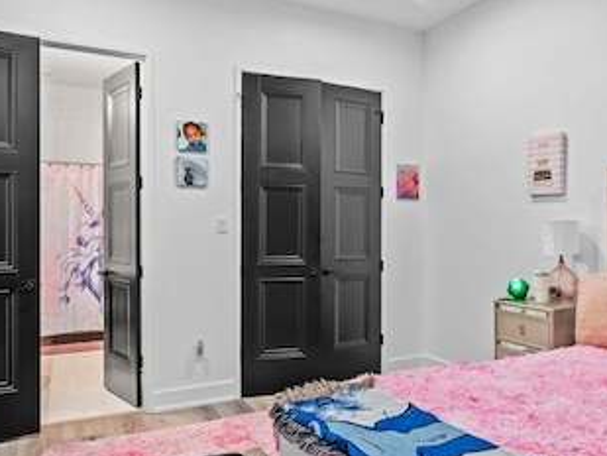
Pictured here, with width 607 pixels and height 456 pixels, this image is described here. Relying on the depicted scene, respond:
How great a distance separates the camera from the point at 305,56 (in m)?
4.65

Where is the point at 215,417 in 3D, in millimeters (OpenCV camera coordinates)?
(-537, 1223, 4004)

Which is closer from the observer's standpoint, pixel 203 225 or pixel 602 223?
pixel 602 223

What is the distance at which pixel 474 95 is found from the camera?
14.5ft

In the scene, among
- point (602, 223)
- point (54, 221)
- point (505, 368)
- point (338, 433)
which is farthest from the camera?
point (54, 221)

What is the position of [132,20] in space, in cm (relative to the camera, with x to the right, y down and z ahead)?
(-107, -136, 417)

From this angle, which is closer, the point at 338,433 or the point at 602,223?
the point at 338,433

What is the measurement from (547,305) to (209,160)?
2489mm

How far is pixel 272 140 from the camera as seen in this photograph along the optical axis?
448cm

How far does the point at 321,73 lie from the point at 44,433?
3.06 metres

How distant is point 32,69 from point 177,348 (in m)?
1.95

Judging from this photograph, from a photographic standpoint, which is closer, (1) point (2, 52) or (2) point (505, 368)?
(2) point (505, 368)

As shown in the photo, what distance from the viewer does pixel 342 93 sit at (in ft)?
15.5

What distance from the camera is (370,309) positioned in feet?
15.9

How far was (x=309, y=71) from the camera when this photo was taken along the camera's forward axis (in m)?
4.67

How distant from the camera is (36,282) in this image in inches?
154

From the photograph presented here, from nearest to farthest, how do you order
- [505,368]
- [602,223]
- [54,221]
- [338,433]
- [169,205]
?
[338,433]
[505,368]
[602,223]
[169,205]
[54,221]

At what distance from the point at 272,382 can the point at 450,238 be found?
1.78m

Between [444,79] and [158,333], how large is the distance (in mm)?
2924

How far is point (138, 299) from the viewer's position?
167 inches

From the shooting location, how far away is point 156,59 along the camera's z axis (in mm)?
4220

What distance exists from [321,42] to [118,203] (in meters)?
1.93

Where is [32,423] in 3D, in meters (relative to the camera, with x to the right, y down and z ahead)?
(-1.56, 1.16, 3.89)
